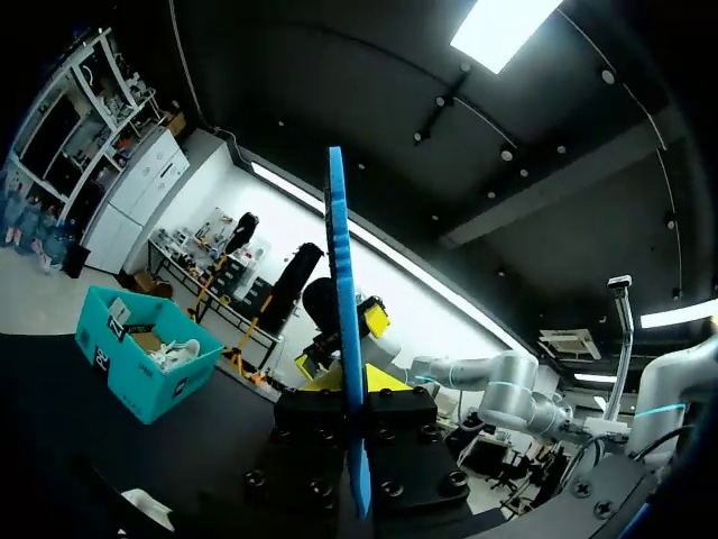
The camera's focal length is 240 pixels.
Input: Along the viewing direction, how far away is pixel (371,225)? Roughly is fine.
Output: Depth: 318cm.
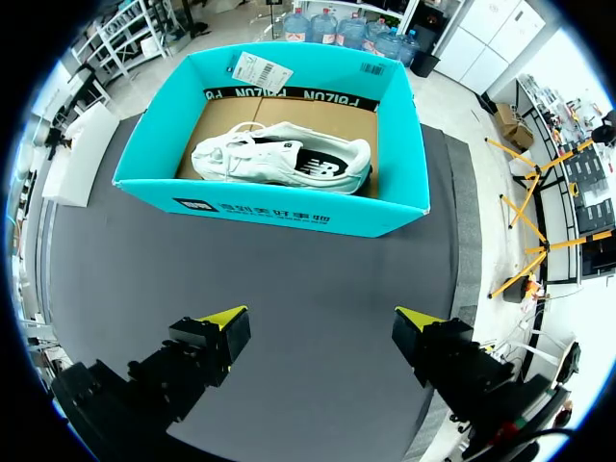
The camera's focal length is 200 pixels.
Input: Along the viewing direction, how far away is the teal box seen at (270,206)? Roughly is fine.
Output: Depth: 22cm.
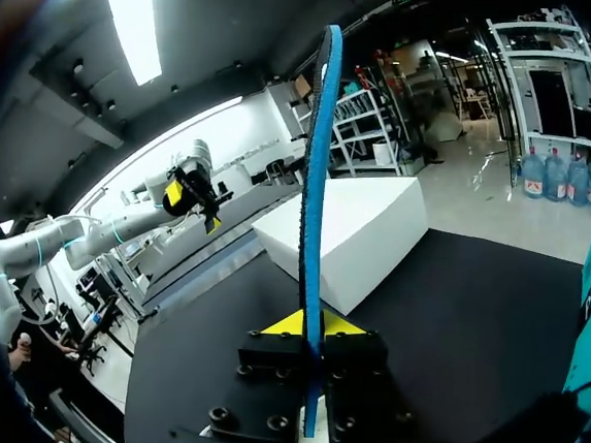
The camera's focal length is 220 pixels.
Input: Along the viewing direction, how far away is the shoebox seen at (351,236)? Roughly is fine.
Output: Depth: 34cm.
